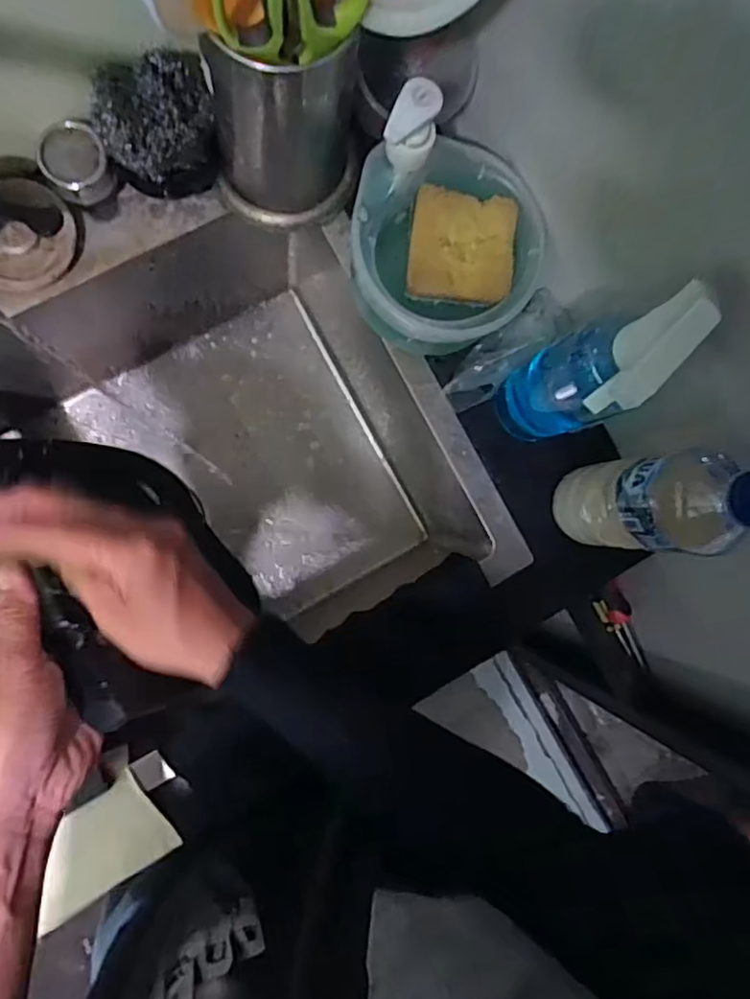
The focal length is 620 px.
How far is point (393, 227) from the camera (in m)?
0.429
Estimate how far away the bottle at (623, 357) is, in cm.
40.5
